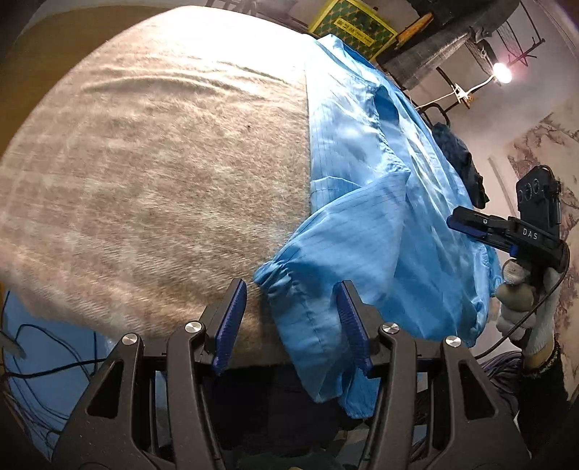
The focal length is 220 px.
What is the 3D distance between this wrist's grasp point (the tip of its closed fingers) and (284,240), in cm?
3.3

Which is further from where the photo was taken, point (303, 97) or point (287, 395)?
point (303, 97)

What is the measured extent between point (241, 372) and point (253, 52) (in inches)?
13.59

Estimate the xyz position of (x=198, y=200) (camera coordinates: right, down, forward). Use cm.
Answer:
(-5.8, -1.8, 13.1)

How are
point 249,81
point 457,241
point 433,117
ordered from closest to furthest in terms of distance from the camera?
1. point 249,81
2. point 457,241
3. point 433,117

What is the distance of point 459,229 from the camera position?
0.182m

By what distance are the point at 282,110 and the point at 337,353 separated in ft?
0.685

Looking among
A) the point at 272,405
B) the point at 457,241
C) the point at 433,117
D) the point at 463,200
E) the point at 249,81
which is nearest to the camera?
the point at 272,405

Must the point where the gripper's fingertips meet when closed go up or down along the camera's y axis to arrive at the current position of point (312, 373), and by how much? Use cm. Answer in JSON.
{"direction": "down", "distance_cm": 4.4}

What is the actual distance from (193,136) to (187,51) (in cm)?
15.9

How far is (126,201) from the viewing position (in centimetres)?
10.9

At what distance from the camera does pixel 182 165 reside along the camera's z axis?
0.134m

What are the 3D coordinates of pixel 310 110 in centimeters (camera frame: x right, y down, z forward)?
(2.0, -13.0, 22.0)

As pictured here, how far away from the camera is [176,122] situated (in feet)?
0.469

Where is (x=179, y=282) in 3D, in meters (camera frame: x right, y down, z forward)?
(-0.061, 0.029, 0.108)

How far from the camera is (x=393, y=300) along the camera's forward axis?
0.542 feet

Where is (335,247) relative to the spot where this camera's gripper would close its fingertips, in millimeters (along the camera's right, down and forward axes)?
(26, -24, 0)

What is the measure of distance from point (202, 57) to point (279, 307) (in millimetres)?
272

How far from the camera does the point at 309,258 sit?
0.402 ft

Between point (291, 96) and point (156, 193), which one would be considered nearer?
point (156, 193)

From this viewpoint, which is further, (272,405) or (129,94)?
(129,94)

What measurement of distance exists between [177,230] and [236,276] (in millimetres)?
44

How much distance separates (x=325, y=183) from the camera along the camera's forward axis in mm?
180

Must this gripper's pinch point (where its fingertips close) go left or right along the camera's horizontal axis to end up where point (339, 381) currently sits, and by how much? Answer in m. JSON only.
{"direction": "right", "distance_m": 0.028}

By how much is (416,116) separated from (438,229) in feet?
1.058

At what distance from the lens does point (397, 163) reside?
0.242 metres

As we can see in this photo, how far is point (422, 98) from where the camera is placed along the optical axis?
1.184m
